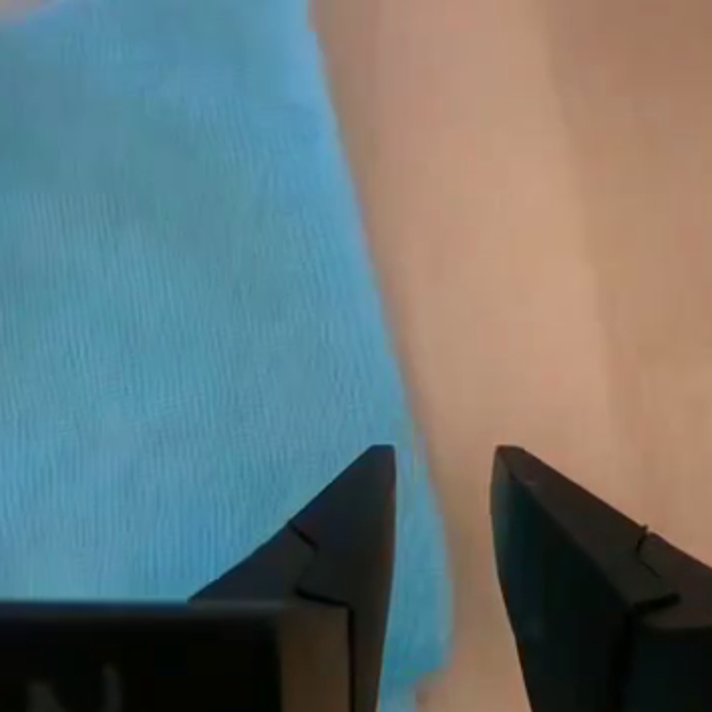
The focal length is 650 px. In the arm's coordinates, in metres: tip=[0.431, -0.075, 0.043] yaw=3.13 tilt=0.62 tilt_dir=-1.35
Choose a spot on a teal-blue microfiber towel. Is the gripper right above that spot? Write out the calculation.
Teal-blue microfiber towel: at (113, 375)
Where the gripper would land: (461, 496)
Error right in the image ~ -0.087 m
Error up in the image ~ 0.032 m
Image right, in the arm's axes = (cos(yaw), sin(yaw)) = (cos(3.13), sin(3.13)) = (-1.000, 0.012)
Image up, in the arm's axes = (-sin(yaw), cos(yaw)) = (-0.012, -1.000)
Move = error right * image right + error up * image up = -0.087 * (-1.000, 0.012) + 0.032 * (-0.012, -1.000) = (0.087, -0.033) m
New position = tip + move = (0.431, -0.075) + (0.087, -0.033) = (0.518, -0.108) m
Length of the move = sqrt(0.087**2 + (-0.033)**2) = 0.093 m
Lined up (within 0.02 m)? 0.093 >= 0.02, so no
